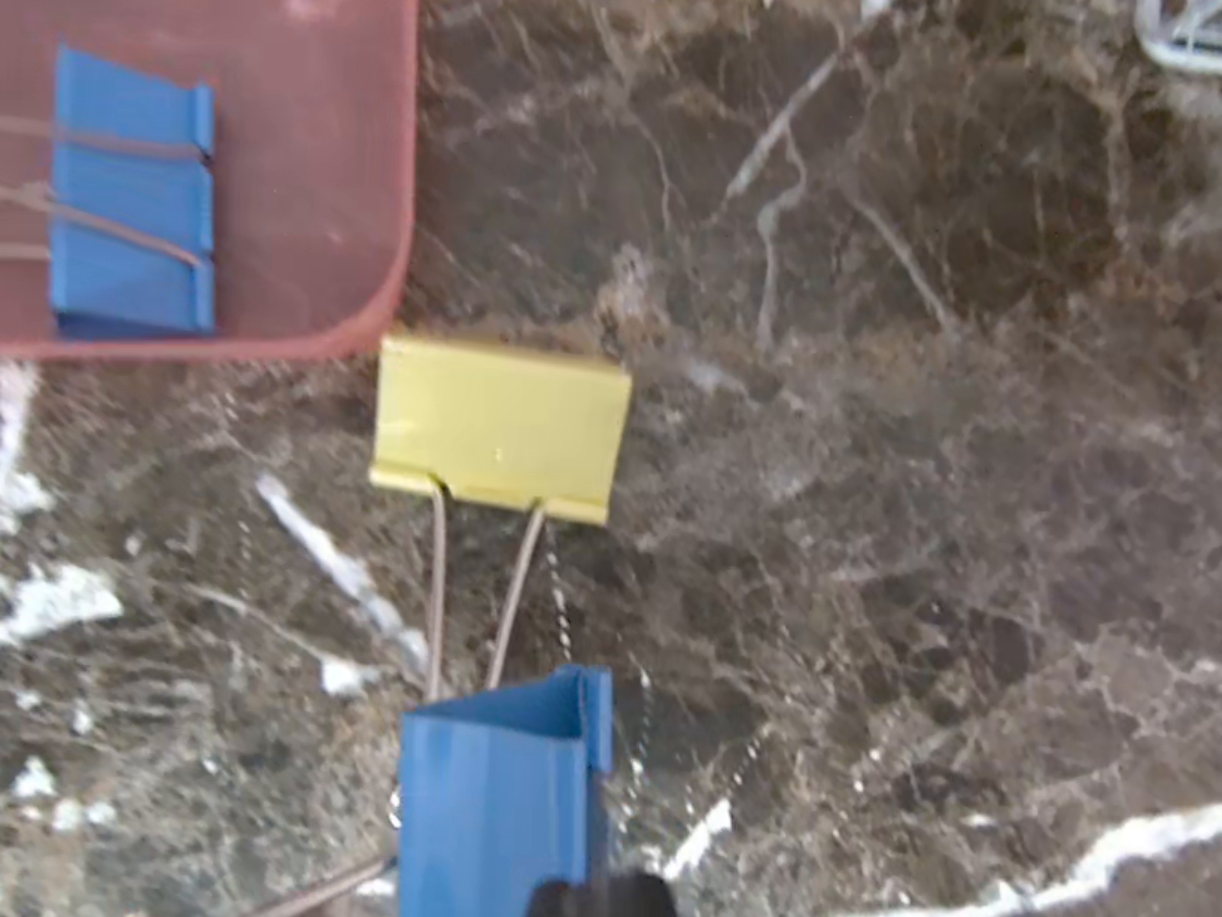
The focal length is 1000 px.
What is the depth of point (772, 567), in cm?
22.0
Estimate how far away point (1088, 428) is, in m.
0.231
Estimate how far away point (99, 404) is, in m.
0.213
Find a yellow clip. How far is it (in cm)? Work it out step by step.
Position in the image: (499, 424)
Edges: (378, 410), (618, 444)
Span in pixels = sqrt((618 - 378)**2 + (444 - 410)**2) = 242 px
Physical span ~ 4.9 cm
Distance = focal length * physical span / span in pixels = 1000 * 4.9 / 242 = 20.2 cm
